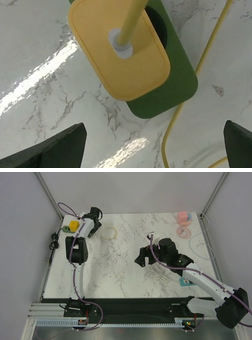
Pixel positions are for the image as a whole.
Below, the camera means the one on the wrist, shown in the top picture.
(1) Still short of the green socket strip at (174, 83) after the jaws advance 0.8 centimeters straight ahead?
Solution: Yes
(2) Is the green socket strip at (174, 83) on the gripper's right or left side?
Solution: Right
